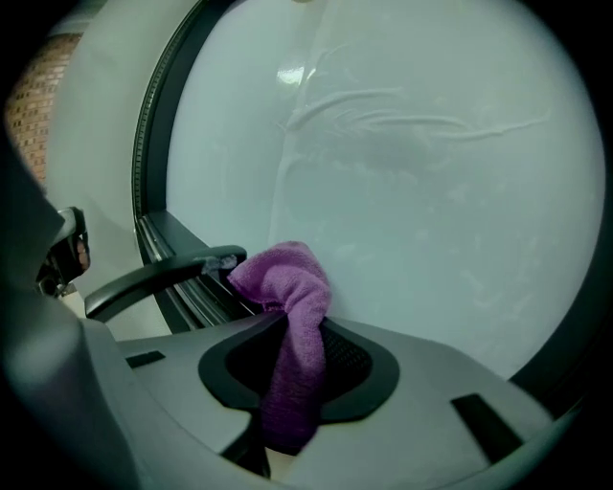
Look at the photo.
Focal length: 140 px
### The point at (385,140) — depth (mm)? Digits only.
81

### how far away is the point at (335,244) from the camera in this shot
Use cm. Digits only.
11.7

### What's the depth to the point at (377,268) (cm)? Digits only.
10.5

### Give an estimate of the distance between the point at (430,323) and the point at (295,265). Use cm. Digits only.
12.7

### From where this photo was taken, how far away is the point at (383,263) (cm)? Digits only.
10.2

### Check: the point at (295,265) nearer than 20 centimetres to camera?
Yes.

